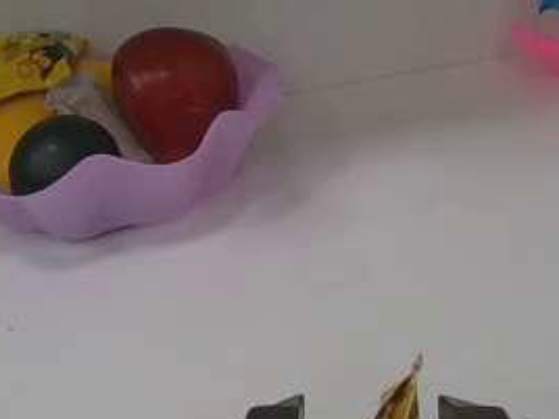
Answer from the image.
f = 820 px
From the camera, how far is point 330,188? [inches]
Maybe 18.6 inches.

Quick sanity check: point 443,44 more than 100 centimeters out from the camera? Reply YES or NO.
NO

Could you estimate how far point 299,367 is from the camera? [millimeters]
Approximately 335 millimeters.

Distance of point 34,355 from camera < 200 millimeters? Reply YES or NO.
NO

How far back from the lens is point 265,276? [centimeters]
Roughly 40.1 centimeters from the viewpoint.

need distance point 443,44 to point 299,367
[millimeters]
Somewhere around 361 millimeters.

